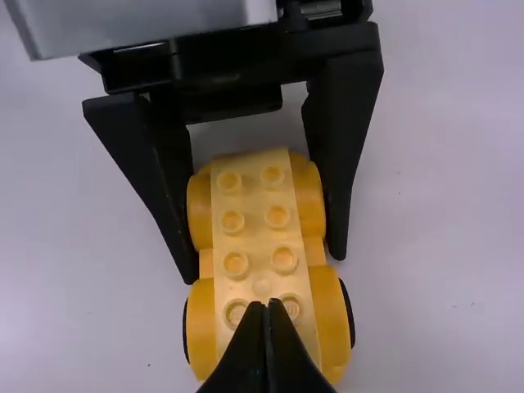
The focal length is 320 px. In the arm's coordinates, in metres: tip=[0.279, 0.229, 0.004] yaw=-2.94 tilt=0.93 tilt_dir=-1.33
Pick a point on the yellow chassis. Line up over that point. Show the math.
Yellow chassis: pixel (255, 217)
Going straight down, the gripper lands at: (271, 332)
Gap right in the picture ≈ -0.003 m
Gap up in the picture ≈ 0.035 m
Picture right, in the arm's axes = (cos(yaw), sin(yaw)) = (cos(-2.94), sin(-2.94)) = (-0.980, -0.200)
Picture up, in the arm's axes = (-sin(yaw), cos(yaw)) = (0.200, -0.980)
Move = gap right · picture right + gap up · picture up = -0.003 · (-0.980, -0.200) + 0.035 · (0.200, -0.980) = (0.010, -0.034) m
Goal = tip + move = (0.279, 0.229) + (0.010, -0.034) = (0.289, 0.195) m
Distance to move = √(0.010² + (-0.034)²) = 0.035 m
Already lined up (within 0.02 m)? 0.035 ≥ 0.02, so no
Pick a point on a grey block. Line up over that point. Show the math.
Grey block: pixel (148, 20)
Going straight down, the gripper lands at: (271, 332)
Gap right in the picture ≈ -0.014 m
Gap up in the picture ≈ 0.036 m
Picture right, in the arm's axes = (cos(yaw), sin(yaw)) = (cos(-2.94), sin(-2.94)) = (-0.980, -0.200)
Picture up, in the arm's axes = (-sin(yaw), cos(yaw)) = (0.200, -0.980)
Move = gap right · picture right + gap up · picture up = -0.014 · (-0.980, -0.200) + 0.036 · (0.200, -0.980) = (0.021, -0.032) m
Goal = tip + move = (0.279, 0.229) + (0.021, -0.032) = (0.300, 0.197) m
Distance to move = √(0.021² + (-0.032)²) = 0.038 m
Already lined up (within 0.02 m)? 0.038 ≥ 0.02, so no
